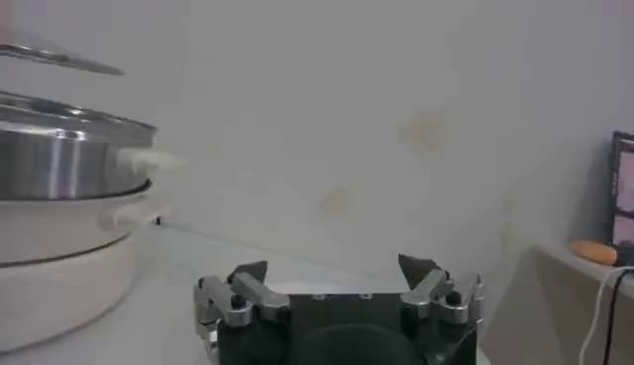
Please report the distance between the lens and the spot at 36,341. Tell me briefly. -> Close to 306 millimetres.
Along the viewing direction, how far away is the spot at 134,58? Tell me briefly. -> Approximately 675 millimetres.
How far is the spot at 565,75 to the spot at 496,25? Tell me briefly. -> approx 169 millimetres
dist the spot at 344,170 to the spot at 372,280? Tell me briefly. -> I get 234 millimetres.
